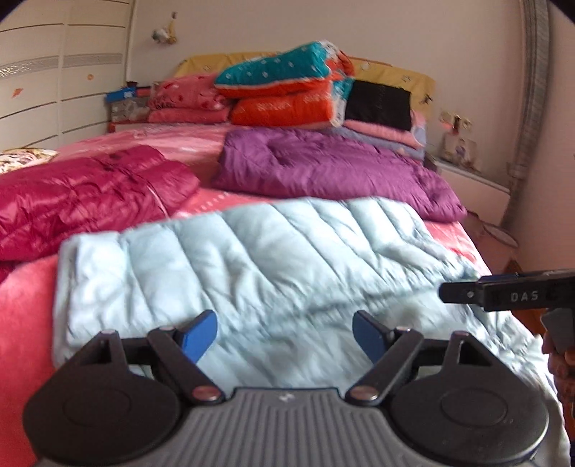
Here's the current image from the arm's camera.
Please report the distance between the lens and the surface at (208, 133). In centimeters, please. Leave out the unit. 106.0
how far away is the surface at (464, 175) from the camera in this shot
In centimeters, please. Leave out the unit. 120.6
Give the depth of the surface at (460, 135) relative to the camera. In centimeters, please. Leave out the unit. 144.5
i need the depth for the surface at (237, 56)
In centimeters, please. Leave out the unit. 159.7
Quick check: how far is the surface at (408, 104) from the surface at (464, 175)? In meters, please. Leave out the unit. 0.501
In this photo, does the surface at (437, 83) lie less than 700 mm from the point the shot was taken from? No.
